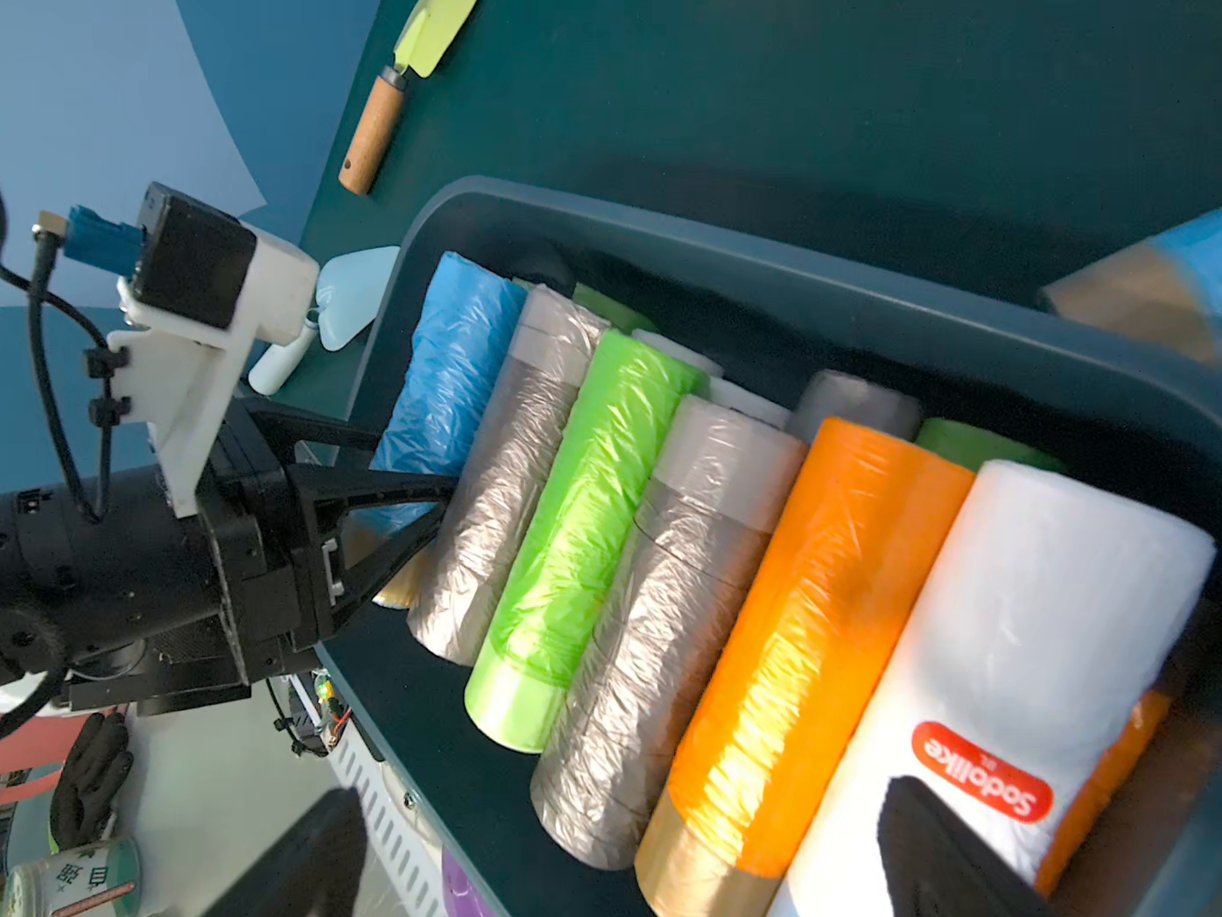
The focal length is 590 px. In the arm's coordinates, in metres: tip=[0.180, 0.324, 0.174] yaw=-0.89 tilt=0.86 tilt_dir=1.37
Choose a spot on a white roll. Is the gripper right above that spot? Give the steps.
White roll: at (1065, 581)
Where the gripper would land: (793, 742)
Gap right in the picture ≈ 0.062 m
Gap up in the picture ≈ 0.040 m
Picture right, in the arm's axes = (cos(yaw), sin(yaw)) = (cos(-0.89), sin(-0.89)) = (0.629, -0.777)
Picture up, in the arm's axes = (-sin(yaw), cos(yaw)) = (0.777, 0.629)
Move = gap right * picture right + gap up * picture up = 0.062 * (0.629, -0.777) + 0.040 * (0.777, 0.629) = (0.070, -0.023) m
Goal = tip + move = (0.180, 0.324) + (0.070, -0.023) = (0.250, 0.301) m
Distance to move = sqrt(0.070^2 + (-0.023)^2) = 0.074 m
Lined up (within 0.02 m)? 0.074 >= 0.02, so no
